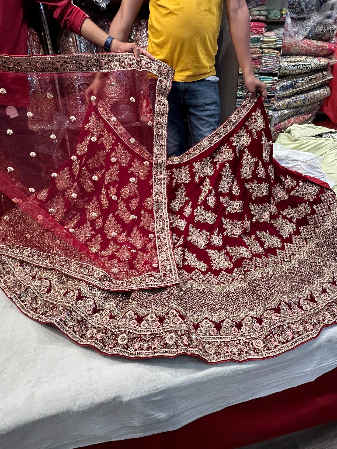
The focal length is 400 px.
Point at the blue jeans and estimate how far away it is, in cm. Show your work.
Position in the image: (195, 111)
Edge pixels: (170, 156), (206, 79)
Apparent size = √((206 - 170)² + (156 - 79)²) = 85 px
True size ≈ 45.0 cm
Depth = focal length × true size / apparent size = 400 × 45.0 / 85 = 211.8 cm
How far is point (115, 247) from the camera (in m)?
1.715
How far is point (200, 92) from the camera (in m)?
2.032
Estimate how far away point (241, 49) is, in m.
2.017
